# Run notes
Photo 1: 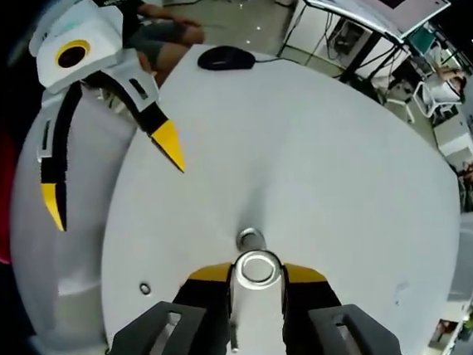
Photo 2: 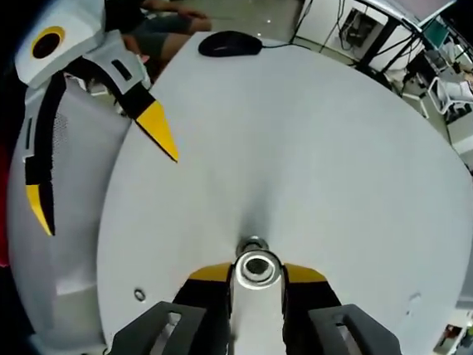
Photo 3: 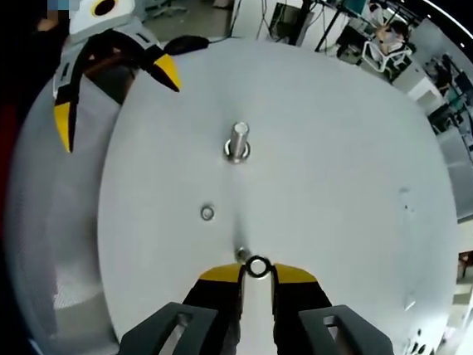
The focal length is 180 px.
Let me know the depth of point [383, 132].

31.3 centimetres

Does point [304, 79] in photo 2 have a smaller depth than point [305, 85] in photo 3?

Yes

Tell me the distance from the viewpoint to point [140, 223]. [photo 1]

21.7 centimetres

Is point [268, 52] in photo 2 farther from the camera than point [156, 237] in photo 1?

Yes

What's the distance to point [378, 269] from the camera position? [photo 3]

20.2 centimetres

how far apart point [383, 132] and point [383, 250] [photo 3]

28.5 centimetres

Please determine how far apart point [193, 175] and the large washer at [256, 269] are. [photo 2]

13.2 centimetres

